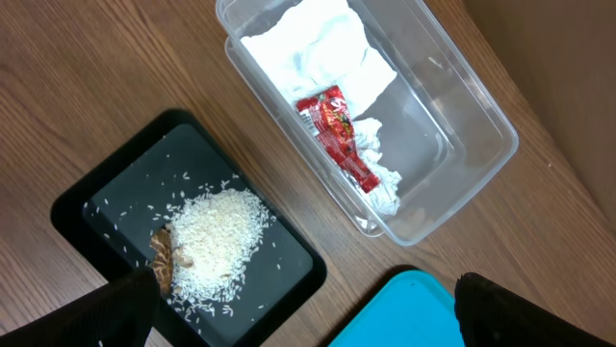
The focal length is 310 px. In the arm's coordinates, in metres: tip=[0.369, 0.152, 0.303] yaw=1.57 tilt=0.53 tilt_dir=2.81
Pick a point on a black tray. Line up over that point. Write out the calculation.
Black tray: at (171, 149)
Going straight down, the gripper lands at: (264, 210)
Offset right in the picture ≈ -0.114 m
Offset up in the picture ≈ 0.074 m
Picture right, in the arm's axes = (cos(yaw), sin(yaw)) = (cos(1.57), sin(1.57)) = (0.001, 1.000)
Picture up, in the arm's axes = (-sin(yaw), cos(yaw)) = (-1.000, 0.001)
Move = offset right × picture right + offset up × picture up = -0.114 × (0.001, 1.000) + 0.074 × (-1.000, 0.001) = (-0.074, -0.114) m
Target = tip + move = (0.369, 0.152) + (-0.074, -0.114) = (0.295, 0.038) m
Length of the move = √((-0.074)² + (-0.114)²) = 0.136 m
Lined up before moving (within 0.02 m)? 0.136 ≥ 0.02, so no
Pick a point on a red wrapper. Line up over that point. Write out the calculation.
Red wrapper: at (323, 109)
Going straight down, the gripper lands at: (264, 210)
Offset right in the picture ≈ 0.068 m
Offset up in the picture ≈ 0.124 m
Picture right, in the arm's axes = (cos(yaw), sin(yaw)) = (cos(1.57), sin(1.57)) = (0.001, 1.000)
Picture up, in the arm's axes = (-sin(yaw), cos(yaw)) = (-1.000, 0.001)
Move = offset right × picture right + offset up × picture up = 0.068 × (0.001, 1.000) + 0.124 × (-1.000, 0.001) = (-0.124, 0.068) m
Target = tip + move = (0.369, 0.152) + (-0.124, 0.068) = (0.245, 0.220) m
Length of the move = √((-0.124)² + 0.068²) = 0.141 m
Lined up before moving (within 0.02 m)? 0.141 ≥ 0.02, so no
